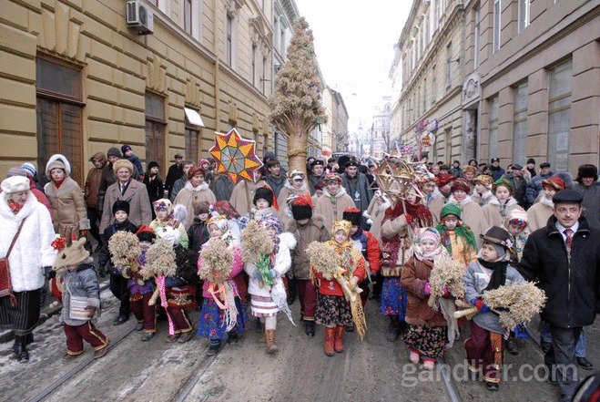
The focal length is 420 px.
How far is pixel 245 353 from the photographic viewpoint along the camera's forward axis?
441cm

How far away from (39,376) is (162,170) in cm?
902

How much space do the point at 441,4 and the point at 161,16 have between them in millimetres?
18282

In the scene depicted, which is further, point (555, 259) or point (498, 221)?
point (498, 221)

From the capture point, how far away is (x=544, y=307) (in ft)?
11.7

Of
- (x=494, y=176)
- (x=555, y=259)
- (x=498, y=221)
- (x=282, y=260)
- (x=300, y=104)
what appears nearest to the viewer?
(x=555, y=259)

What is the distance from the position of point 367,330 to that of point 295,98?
6.23 meters

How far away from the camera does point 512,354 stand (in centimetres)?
437

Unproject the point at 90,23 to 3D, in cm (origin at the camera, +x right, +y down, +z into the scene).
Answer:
(-419, -355, 850)

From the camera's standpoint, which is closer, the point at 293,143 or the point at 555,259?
the point at 555,259

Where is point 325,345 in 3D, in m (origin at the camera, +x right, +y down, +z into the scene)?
(0.27, 1.50, 4.42)

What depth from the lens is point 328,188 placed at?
644 centimetres

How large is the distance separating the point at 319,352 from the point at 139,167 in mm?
5714

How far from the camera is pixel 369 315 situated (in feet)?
17.9

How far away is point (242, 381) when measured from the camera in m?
3.81

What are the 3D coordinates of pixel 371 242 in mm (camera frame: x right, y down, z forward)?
(798, 455, 4711)

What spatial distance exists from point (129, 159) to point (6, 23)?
284 cm

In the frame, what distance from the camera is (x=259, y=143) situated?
23906 millimetres

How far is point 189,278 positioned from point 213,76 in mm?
12774

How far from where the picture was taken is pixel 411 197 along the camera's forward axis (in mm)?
4547

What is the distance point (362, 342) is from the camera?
15.3 feet

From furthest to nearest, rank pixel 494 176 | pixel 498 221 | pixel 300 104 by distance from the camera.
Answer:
pixel 494 176 → pixel 300 104 → pixel 498 221

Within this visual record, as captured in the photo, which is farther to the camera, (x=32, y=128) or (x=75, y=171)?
(x=75, y=171)
